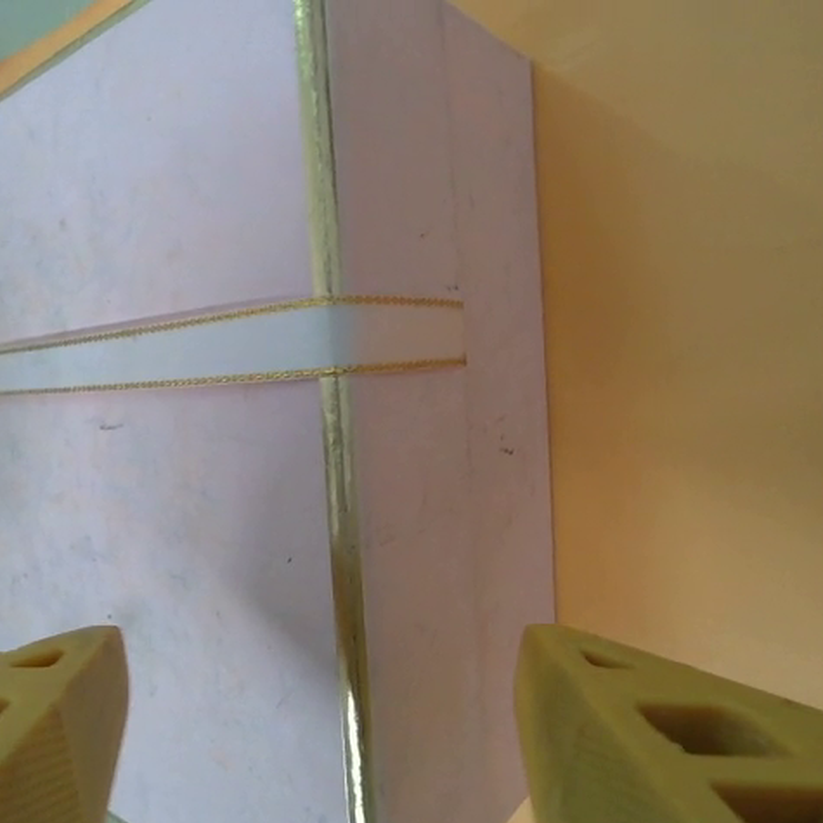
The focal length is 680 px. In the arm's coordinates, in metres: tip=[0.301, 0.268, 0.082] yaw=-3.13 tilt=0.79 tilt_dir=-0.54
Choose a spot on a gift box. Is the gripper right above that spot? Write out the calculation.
Gift box: at (208, 255)
Going straight down, the gripper lands at: (323, 657)
Error right in the picture ≈ -0.018 m
Error up in the picture ≈ 0.056 m
Picture right, in the arm's axes = (cos(yaw), sin(yaw)) = (cos(-3.13), sin(-3.13)) = (-1.000, -0.012)
Picture up, in the arm's axes = (-sin(yaw), cos(yaw)) = (0.012, -1.000)
Move = error right · picture right + error up · picture up = -0.018 · (-1.000, -0.012) + 0.056 · (0.012, -1.000) = (0.019, -0.056) m
Target = tip + move = (0.301, 0.268) + (0.019, -0.056) = (0.320, 0.212) m
Distance to move = √(0.019² + (-0.056)²) = 0.059 m
Lined up (within 0.02 m)? 0.059 ≥ 0.02, so no
